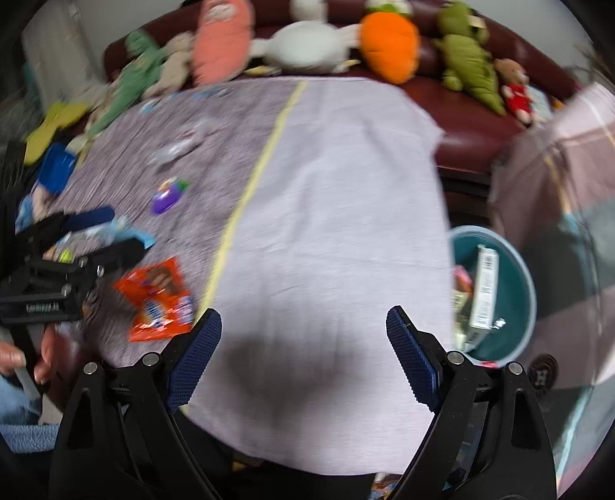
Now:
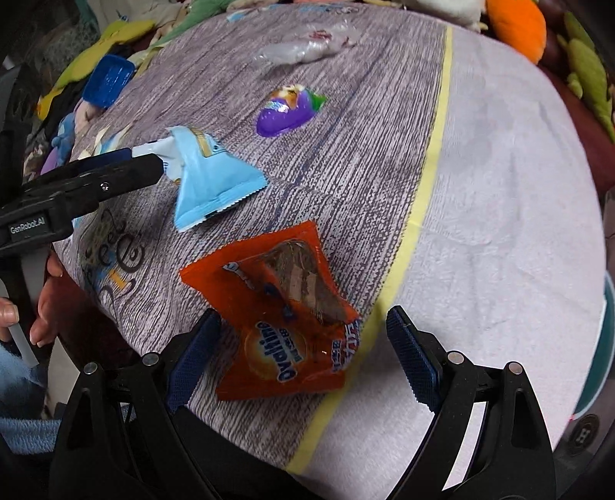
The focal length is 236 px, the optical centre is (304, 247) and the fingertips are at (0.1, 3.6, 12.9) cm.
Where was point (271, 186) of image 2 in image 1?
[157, 243]
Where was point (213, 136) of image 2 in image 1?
[130, 218]
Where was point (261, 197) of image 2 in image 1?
[151, 250]
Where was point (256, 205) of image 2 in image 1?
[149, 255]
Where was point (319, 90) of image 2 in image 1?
[187, 177]
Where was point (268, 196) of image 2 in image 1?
[155, 249]
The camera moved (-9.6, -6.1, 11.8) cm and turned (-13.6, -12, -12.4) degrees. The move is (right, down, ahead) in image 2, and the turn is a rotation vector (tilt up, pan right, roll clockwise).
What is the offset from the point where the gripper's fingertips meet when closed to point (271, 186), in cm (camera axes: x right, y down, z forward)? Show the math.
In image 1: (157, 243)
Lens distortion: too large to triangulate
Depth by eye ≈ 16.4 cm
Right of the camera ≈ -2.4 cm
Down from the camera ≈ -4.4 cm
Offset = (right, down, depth) − fingertips = (-2.4, -4.4, 16.4) − (0.1, 3.6, 12.9) = (-2.5, -8.0, 3.5) cm
Between the fingers? no
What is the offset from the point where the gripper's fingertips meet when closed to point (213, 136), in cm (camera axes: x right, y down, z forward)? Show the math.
In image 1: (130, 218)
Lens distortion: too large to triangulate
Depth by eye ≈ 19.1 cm
Right of the camera ≈ -8.5 cm
Down from the camera ≈ -10.4 cm
Offset = (right, down, depth) − fingertips = (-8.5, -10.4, 19.1) − (0.1, 3.6, 12.9) = (-8.6, -14.0, 6.2) cm
Between the fingers? no
